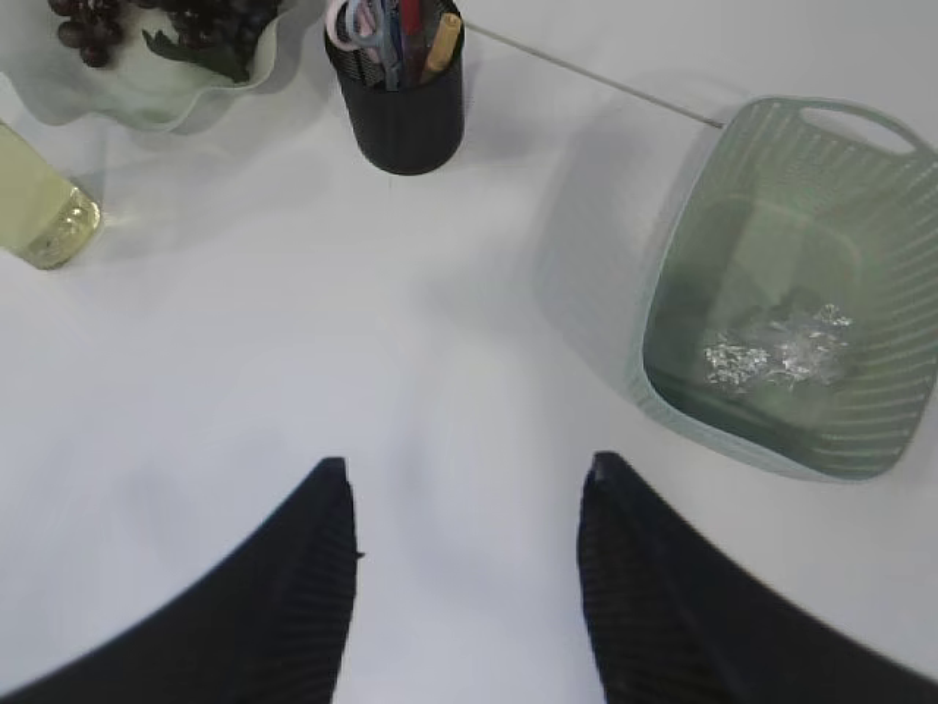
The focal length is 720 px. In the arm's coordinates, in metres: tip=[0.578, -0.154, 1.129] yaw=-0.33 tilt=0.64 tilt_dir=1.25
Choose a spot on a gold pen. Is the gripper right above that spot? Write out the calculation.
Gold pen: at (450, 25)
Going straight down, the gripper lands at: (456, 476)
Gap right in the image ≈ -0.003 m
Gap up in the image ≈ 0.246 m
Image right, in the arm's axes = (cos(yaw), sin(yaw)) = (cos(-0.33), sin(-0.33)) = (0.946, -0.324)
Image up, in the arm's axes = (-sin(yaw), cos(yaw)) = (0.324, 0.946)
Move = gap right · image right + gap up · image up = -0.003 · (0.946, -0.324) + 0.246 · (0.324, 0.946) = (0.077, 0.234) m
Goal = tip + move = (0.578, -0.154) + (0.077, 0.234) = (0.655, 0.080) m
Length of the move = √(0.077² + 0.234²) = 0.246 m
Lined up (within 0.02 m)? 0.246 ≥ 0.02, so no
